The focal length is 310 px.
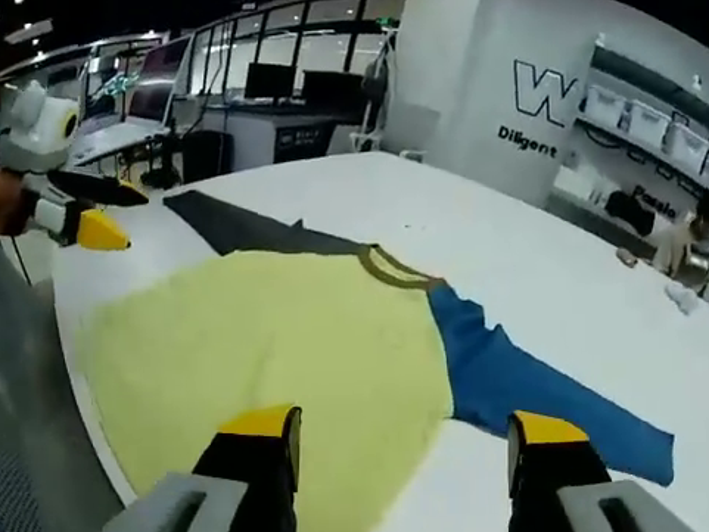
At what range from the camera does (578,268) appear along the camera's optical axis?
0.56 metres

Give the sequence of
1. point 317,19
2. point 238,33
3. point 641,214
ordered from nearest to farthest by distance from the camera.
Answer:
1. point 641,214
2. point 317,19
3. point 238,33

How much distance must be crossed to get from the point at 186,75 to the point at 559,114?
22.677 ft

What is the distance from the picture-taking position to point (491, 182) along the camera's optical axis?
2.44 m

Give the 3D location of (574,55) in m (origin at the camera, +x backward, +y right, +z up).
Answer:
(-1.586, 1.670, 1.730)

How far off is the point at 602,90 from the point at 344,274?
2080 mm

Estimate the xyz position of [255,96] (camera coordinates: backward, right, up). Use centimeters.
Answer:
(-250.2, -96.5, 156.9)

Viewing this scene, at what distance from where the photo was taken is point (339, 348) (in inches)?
12.05

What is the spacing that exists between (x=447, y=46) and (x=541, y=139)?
3.578ft

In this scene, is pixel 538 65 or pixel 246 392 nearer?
pixel 246 392

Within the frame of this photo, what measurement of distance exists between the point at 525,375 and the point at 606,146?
2.51 metres

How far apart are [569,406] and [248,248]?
469 millimetres

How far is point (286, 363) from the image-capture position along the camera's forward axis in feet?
0.92

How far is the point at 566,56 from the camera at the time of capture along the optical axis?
163.0 cm

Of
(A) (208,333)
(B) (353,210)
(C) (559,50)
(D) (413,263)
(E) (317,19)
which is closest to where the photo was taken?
(A) (208,333)

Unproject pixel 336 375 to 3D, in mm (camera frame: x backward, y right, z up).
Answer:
(-276, -18, -100)

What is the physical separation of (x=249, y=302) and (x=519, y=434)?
0.32m

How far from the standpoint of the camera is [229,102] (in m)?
2.42

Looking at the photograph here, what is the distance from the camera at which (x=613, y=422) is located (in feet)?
0.74

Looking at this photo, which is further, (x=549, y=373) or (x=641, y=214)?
(x=641, y=214)

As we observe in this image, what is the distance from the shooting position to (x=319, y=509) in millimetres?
167

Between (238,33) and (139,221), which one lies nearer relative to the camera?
(139,221)

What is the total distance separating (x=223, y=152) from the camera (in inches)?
91.86
